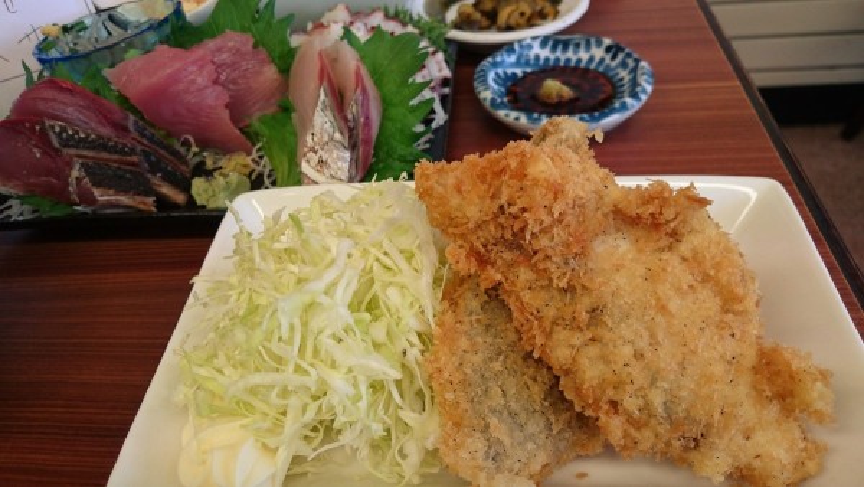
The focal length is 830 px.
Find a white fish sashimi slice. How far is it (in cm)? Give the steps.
Location: (333, 110)
Edge pixels: (324, 30), (340, 180)
Span in the image = √((340 - 324)² + (180 - 30)²) = 151 px
True span ≈ 6.9 cm
Depth = focal length × true span / span in the image = 830 × 6.9 / 151 = 37.9 cm
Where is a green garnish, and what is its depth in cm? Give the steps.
Location: (278, 143)
Edge pixels: (270, 114), (290, 185)
Span in the image = √((290 - 270)² + (185 - 114)²) = 74 px
True span ≈ 3.5 cm
Depth = focal length × true span / span in the image = 830 × 3.5 / 74 = 39.3 cm
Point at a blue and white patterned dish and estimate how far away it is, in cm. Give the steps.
Location: (563, 55)
Edge pixels: (474, 78), (653, 77)
Span in the image = √((653 - 474)² + (78 - 77)²) = 179 px
True span ≈ 9.0 cm
Depth = focal length × true span / span in the image = 830 × 9.0 / 179 = 41.7 cm
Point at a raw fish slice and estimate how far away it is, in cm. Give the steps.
Location: (92, 117)
Edge pixels: (26, 90), (185, 157)
Span in the image = √((185 - 26)² + (157 - 90)²) = 173 px
True span ≈ 7.6 cm
Depth = focal length × true span / span in the image = 830 × 7.6 / 173 = 36.5 cm
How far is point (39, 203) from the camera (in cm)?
38.5
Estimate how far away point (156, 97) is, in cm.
39.3
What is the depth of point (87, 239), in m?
0.377
